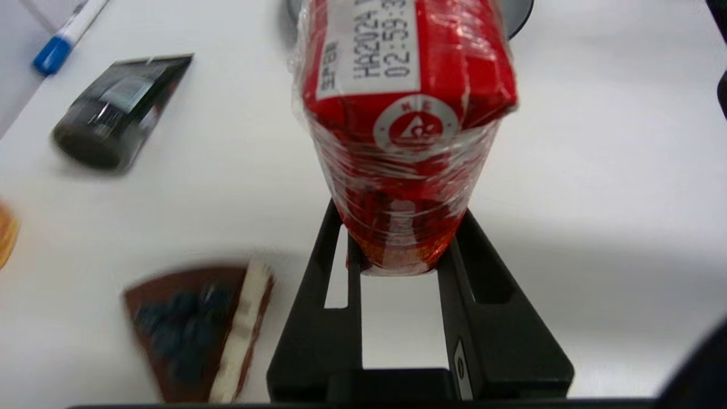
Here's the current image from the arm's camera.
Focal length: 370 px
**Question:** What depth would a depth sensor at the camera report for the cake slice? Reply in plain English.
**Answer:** Close to 0.182 meters.

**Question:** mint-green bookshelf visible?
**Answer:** no

